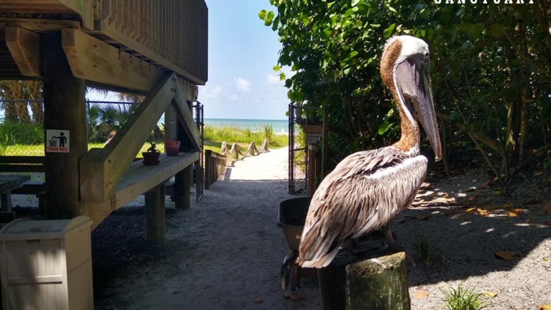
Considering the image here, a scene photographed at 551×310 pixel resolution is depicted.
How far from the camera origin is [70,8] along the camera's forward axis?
381cm

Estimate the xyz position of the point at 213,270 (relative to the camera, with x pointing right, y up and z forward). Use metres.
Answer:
(-0.89, -1.66, 6.55)

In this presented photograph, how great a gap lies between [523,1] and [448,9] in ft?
4.41

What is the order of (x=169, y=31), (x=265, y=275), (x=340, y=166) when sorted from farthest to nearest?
(x=169, y=31), (x=265, y=275), (x=340, y=166)

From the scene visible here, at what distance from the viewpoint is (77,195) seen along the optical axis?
15.6 ft

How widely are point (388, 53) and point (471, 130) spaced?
5.13m

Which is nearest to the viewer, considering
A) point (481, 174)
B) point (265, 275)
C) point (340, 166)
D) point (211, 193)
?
point (340, 166)

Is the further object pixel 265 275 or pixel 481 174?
pixel 481 174

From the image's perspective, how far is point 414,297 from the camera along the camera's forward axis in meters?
4.90

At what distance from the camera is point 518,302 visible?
4.50 meters

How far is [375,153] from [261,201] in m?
8.18

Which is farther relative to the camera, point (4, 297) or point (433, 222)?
point (433, 222)

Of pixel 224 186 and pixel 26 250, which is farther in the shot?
pixel 224 186

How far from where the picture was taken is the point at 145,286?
19.6ft

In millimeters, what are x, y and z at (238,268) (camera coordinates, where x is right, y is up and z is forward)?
(-528, -1648, 6621)

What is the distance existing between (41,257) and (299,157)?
13882 mm

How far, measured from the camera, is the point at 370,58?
7.24 metres

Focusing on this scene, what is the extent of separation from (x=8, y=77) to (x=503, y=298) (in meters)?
8.40

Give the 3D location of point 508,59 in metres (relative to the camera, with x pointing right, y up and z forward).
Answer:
(3.92, 1.61, 7.70)

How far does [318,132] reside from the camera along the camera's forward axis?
9266mm

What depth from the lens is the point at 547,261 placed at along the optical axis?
5125mm

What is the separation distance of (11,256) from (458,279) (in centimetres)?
458

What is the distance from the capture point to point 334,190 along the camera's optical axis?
3.49 meters
